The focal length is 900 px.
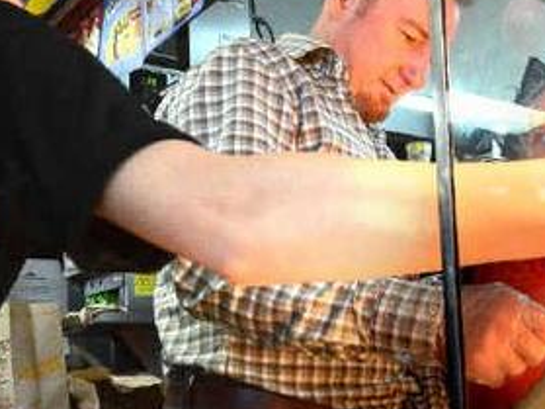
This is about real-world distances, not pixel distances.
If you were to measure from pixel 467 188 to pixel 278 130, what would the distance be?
2.16 ft

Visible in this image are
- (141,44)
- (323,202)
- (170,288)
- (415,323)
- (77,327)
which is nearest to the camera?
(323,202)

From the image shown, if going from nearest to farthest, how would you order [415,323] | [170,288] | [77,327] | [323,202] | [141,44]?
[323,202] → [415,323] → [170,288] → [141,44] → [77,327]

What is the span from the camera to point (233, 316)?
4.02 feet

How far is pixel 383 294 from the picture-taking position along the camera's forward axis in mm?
1166

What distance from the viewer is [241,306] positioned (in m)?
1.21

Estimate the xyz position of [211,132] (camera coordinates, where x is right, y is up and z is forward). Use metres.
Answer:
(-0.09, 0.10, 1.30)

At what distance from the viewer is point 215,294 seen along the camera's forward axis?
1.22 meters

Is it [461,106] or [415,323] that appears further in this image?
[415,323]

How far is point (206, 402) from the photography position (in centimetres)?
137

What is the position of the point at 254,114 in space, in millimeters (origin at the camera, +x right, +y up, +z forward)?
(-25, 131, 1316)

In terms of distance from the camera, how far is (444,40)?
2.53 ft

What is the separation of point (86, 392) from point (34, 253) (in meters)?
2.41

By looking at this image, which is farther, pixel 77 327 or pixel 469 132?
pixel 77 327

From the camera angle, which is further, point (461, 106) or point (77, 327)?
point (77, 327)

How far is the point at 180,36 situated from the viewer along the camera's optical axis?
12.4ft

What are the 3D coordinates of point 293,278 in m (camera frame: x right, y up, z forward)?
(0.02, -0.06, 0.74)

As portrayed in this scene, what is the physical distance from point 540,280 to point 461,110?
0.56 feet

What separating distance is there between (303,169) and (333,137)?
2.31 feet

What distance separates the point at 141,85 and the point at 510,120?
3094 millimetres

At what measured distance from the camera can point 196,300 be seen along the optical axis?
1.24 m

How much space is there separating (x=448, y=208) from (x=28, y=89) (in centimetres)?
36

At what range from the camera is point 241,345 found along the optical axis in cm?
135
